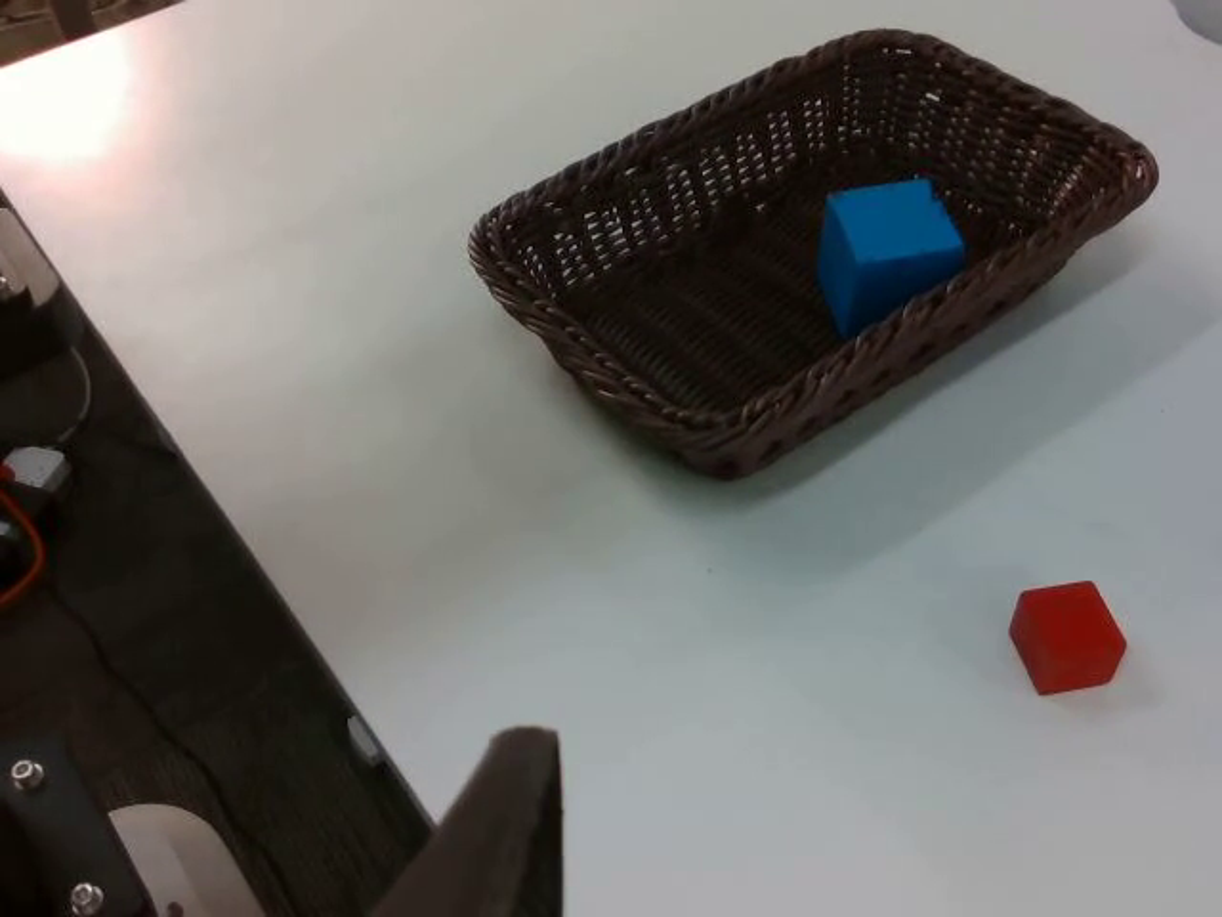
Which is nearer to us in this shot, the basket or the red cube? Answer: The red cube.
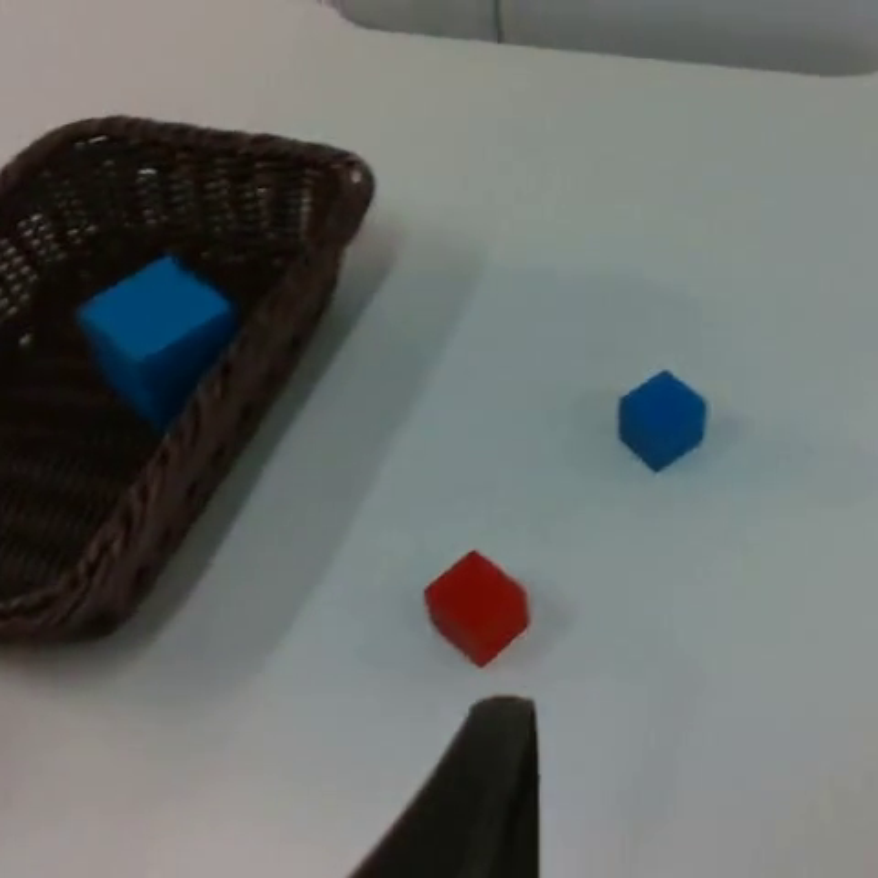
Which is nearer to us in this shot, the small red block at pixel (478, 604) or the basket? Answer: The small red block.
